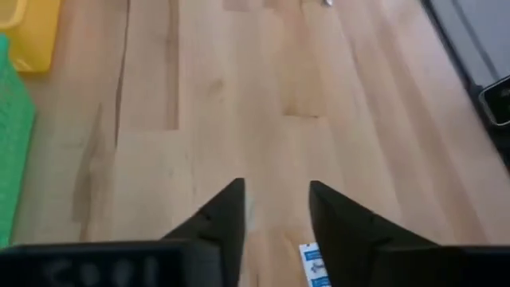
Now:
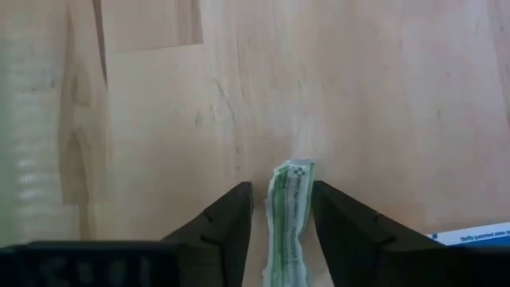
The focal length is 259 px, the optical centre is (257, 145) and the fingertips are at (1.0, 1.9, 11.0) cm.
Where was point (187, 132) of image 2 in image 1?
[163, 180]
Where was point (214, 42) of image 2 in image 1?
[186, 128]
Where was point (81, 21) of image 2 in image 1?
[107, 110]
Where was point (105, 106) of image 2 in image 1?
[112, 160]
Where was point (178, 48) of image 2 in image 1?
[165, 131]
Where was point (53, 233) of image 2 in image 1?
[60, 240]
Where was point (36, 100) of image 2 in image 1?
[68, 153]
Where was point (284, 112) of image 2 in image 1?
[222, 171]
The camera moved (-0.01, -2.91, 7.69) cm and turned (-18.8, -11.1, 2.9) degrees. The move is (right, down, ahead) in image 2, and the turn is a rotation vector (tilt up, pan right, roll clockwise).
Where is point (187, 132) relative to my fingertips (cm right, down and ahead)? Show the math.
Match in image 1: (163, 180)
Lens distortion: small
With the camera's turn undone = (163, 180) rotated by (18.8, 11.1, -2.9) degrees = (216, 98)
Disparity in y = 98 - 132 = -34 px
Pixels from centre = 98 - 145 = -47 px
Depth = (focal length * move down - pixels from centre * move ahead) / disparity = (259 * (-2.91) - (-47) * 7.69) / (-34) = (-753.69 - (-361.43)) / (-34) = -392.26 / (-34) = 11.5 cm
Right of the camera = (x - centre x) * depth / focal length = (187 - 257) * 11.5 / 259 = -3.1 cm
Down from the camera = (y - centre y) * depth / focal length = (132 - 145) * 11.5 / 259 = -0.6 cm
Offset = (right, down, depth) - fingertips = (-3.1, -0.6, 11.5) - (1.0, 1.9, 11.0) = (-4.1, -2.5, 0.5) cm
Between the fingers? no
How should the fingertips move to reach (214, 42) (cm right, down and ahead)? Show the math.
Match in image 1: (186, 128)
Lens distortion: small
With the camera's turn undone = (186, 128) rotated by (18.8, 11.1, -2.9) degrees = (232, 42)
Disparity in x = 232 - 214 = 18 px
Pixels from centre = 232 - 257 = -25 px
Depth = (focal length * move right - pixels from centre * move ahead) / disparity = (259 * (-0.01) - (-25) * 7.69) / 18 = (-2.59 - (-192.25)) / 18 = 189.66 / 18 = 10.5 cm
Right of the camera = (x - centre x) * depth / focal length = (214 - 257) * 10.5 / 259 = -1.7 cm
Down from the camera = (y - centre y) * depth / focal length = (42 - 145) * 10.5 / 259 = -4.2 cm
Offset = (right, down, depth) - fingertips = (-1.7, -4.2, 10.5) - (1.0, 1.9, 11.0) = (-2.7, -6.1, -0.5) cm
Between the fingers? no
